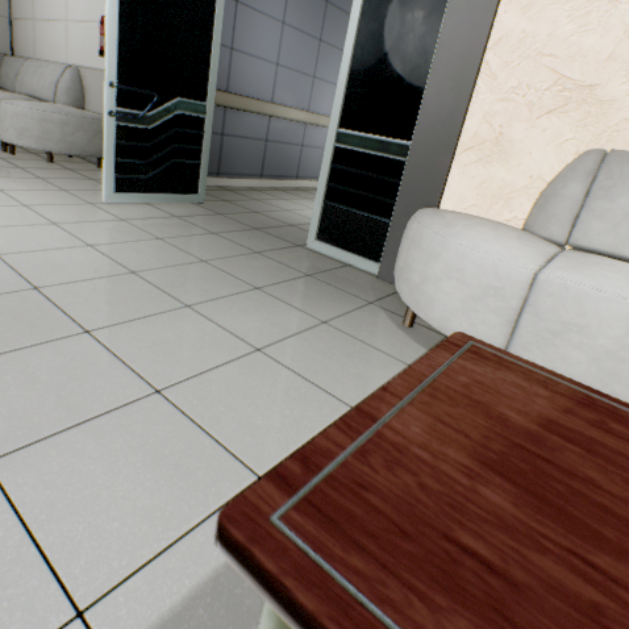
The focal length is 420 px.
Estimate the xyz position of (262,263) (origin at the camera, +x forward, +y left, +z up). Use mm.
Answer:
(2908, 366, 365)

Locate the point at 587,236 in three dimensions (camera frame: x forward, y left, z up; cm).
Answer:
(204, -131, 39)

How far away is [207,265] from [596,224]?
2.14 m

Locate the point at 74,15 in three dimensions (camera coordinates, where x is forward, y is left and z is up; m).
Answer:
(4.81, 2.96, 3.70)

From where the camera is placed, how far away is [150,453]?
1.23 metres

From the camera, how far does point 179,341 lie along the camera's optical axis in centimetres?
179

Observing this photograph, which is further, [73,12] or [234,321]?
[73,12]

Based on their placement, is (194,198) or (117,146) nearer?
(117,146)

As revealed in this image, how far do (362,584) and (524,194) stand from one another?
8.20 ft

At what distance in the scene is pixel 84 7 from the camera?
183 inches

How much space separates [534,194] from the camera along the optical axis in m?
2.40

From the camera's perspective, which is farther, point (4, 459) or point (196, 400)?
point (196, 400)

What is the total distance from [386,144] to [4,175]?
3526 millimetres

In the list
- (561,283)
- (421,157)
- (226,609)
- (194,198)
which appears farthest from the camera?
(194,198)

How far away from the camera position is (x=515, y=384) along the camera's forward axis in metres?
0.89

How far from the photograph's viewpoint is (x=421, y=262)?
6.91 feet

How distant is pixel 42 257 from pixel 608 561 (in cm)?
264

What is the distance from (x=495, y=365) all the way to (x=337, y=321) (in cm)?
137

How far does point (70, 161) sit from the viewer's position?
16.5 ft

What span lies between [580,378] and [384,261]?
159 centimetres

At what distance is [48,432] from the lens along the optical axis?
1.22 metres

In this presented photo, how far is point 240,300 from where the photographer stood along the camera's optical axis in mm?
2285

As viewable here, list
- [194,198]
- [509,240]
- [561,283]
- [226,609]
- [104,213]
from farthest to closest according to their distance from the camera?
[194,198], [104,213], [509,240], [561,283], [226,609]
